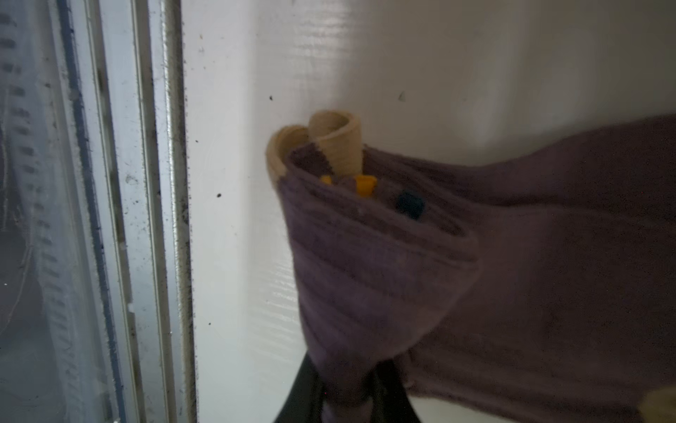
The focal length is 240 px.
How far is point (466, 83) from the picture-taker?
7.9 cm

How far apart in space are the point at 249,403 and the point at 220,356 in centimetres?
3.2

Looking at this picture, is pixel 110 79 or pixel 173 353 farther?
pixel 173 353

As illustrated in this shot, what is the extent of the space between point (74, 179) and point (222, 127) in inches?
4.18

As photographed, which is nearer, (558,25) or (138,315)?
(558,25)

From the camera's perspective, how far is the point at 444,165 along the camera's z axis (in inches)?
3.33

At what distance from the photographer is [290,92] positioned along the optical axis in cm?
9.6

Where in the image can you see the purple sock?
(402, 279)

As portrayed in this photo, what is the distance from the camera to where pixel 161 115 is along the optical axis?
0.374 feet

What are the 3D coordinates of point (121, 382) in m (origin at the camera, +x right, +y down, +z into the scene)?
(-0.162, 0.119, 0.171)

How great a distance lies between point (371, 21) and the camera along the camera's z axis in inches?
3.27

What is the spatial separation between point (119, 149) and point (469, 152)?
17.0 centimetres

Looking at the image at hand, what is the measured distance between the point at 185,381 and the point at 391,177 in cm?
18.0

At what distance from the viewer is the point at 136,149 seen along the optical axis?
12.3cm

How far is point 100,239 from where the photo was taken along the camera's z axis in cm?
14.4

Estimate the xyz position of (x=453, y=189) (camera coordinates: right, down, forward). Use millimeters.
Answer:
(38, -5, 85)

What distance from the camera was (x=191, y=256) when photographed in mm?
132

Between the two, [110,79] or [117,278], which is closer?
[110,79]
